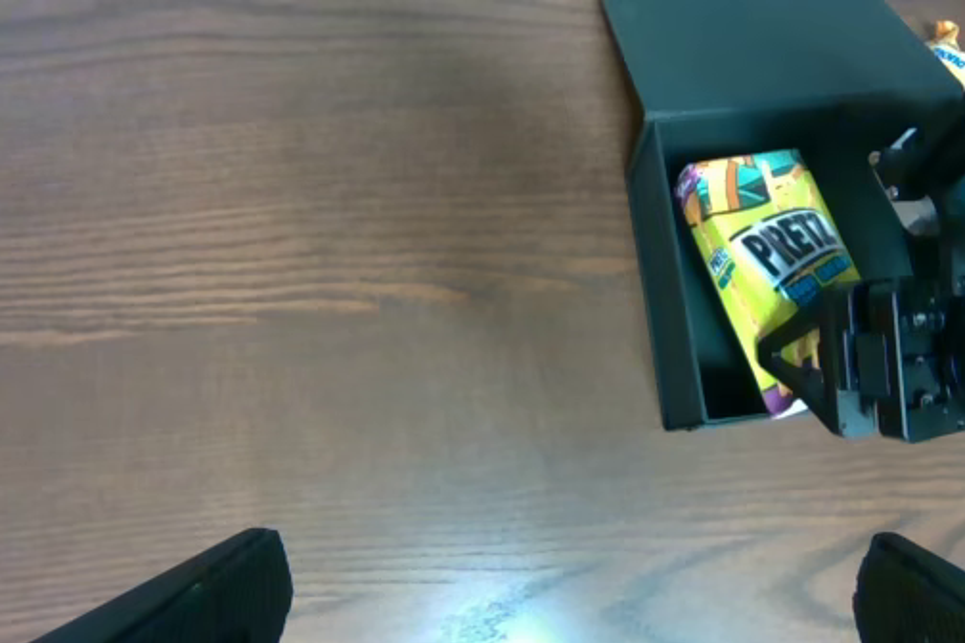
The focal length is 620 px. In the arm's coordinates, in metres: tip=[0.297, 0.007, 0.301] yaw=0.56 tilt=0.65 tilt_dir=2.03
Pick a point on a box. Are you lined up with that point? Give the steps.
Box: pixel (764, 75)
Spot straight below the gripper: (528, 490)
Error right in the picture ≈ 0.141 m
Error up in the picture ≈ 0.255 m
Picture right, in the arm's axes = (cos(yaw), sin(yaw)) = (cos(0.56), sin(0.56)) = (0.847, 0.531)
Picture up, in the arm's axes = (-sin(yaw), cos(yaw)) = (-0.531, 0.847)
Move = error right · picture right + error up · picture up = 0.141 · (0.847, 0.531) + 0.255 · (-0.531, 0.847) = (-0.016, 0.291) m
Goal = tip + move = (0.297, 0.007) + (-0.016, 0.291) = (0.281, 0.298) m
Distance to move = √((-0.016)² + 0.291²) = 0.291 m
Lined up (within 0.02 m)? 0.291 ≥ 0.02, so no
